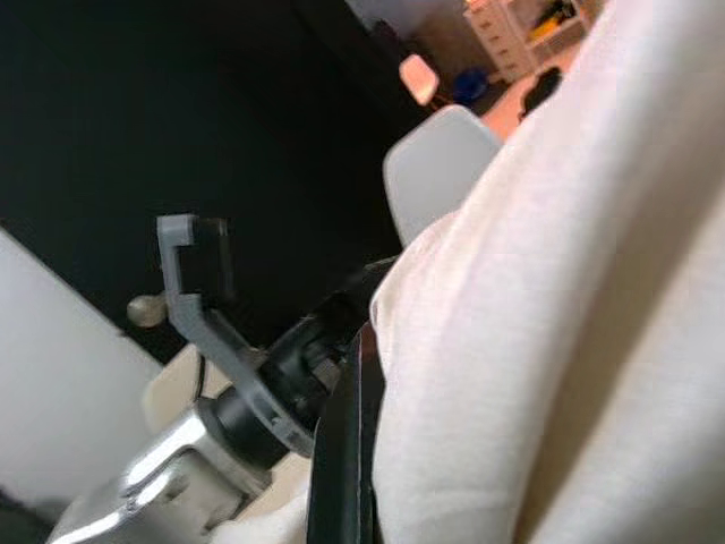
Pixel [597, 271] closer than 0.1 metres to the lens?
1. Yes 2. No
1. Yes
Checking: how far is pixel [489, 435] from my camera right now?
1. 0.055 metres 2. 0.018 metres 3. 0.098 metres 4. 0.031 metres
1. 0.055 metres
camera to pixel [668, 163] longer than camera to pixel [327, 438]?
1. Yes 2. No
2. No
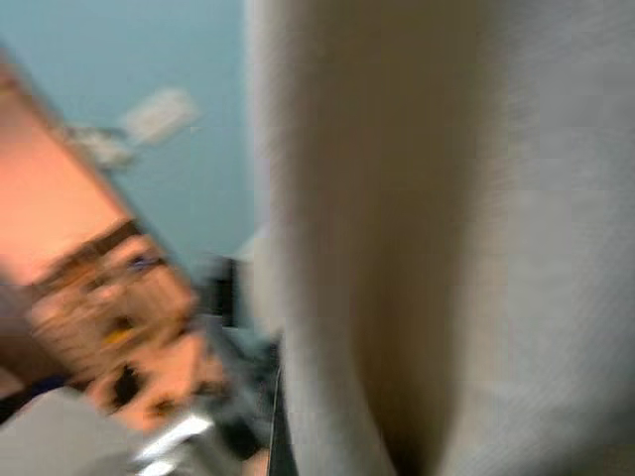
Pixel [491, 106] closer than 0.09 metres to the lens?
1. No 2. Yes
2. Yes
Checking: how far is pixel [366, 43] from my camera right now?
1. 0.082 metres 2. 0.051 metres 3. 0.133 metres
2. 0.051 metres
